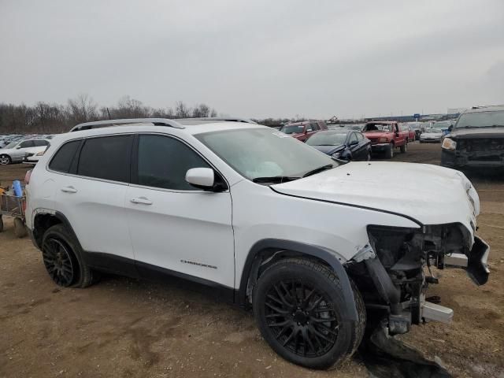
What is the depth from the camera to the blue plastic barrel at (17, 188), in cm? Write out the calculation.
Edge pixels: (15, 180), (19, 197)
True size across the line of sight ≈ 32.1 cm
Apparent size = √((19 - 15)² + (197 - 180)²) = 17 px
Focal length ≈ 370 px
Distance = focal length · true size / apparent size = 370 · 32.1 / 17 = 698.6 cm
